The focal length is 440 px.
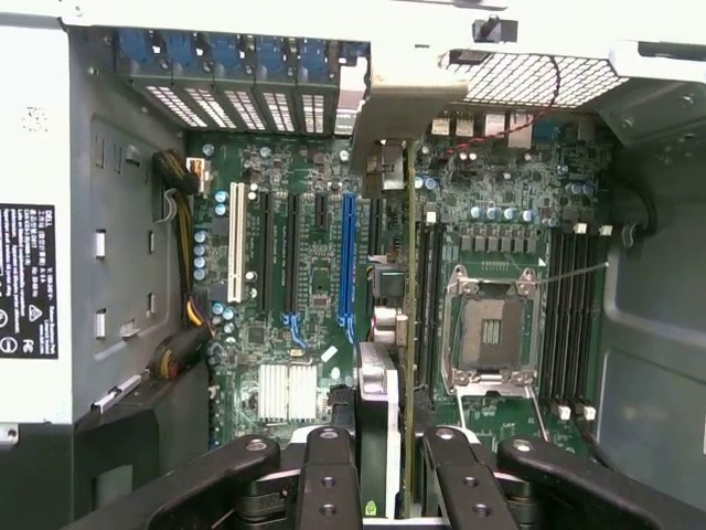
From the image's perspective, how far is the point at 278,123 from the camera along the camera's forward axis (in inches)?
11.40

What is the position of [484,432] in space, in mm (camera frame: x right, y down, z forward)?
(107, 130, 348)

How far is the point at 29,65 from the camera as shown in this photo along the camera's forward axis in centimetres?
17.3

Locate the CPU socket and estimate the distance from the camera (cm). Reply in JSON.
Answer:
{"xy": [485, 330], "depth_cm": 34.1}

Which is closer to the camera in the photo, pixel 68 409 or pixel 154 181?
pixel 68 409

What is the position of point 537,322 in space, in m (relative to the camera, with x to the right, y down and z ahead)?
(0.148, 0.042, 0.344)

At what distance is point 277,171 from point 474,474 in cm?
27.4

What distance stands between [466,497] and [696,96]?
0.793ft

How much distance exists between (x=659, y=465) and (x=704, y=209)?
0.17m

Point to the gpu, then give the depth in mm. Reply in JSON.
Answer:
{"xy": [375, 400], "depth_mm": 124}

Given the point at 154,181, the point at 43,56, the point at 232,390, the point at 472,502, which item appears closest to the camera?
the point at 472,502

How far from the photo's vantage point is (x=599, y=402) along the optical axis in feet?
1.14

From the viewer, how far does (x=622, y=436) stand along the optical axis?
321 mm

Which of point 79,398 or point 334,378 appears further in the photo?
point 334,378

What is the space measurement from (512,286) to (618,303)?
83 mm

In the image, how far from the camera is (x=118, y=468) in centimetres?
20.4

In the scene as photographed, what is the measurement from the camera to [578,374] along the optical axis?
1.137 feet

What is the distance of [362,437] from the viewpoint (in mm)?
123

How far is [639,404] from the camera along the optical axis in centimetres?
30.6
